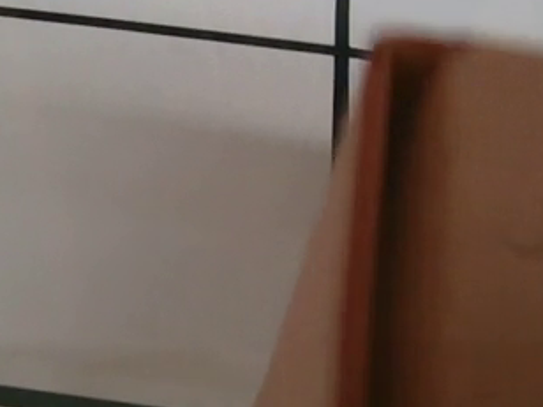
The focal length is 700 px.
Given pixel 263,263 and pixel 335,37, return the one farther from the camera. pixel 335,37
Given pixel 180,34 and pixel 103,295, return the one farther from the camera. pixel 180,34
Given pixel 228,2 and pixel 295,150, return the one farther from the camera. pixel 228,2
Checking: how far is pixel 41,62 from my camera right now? 6.6 inches
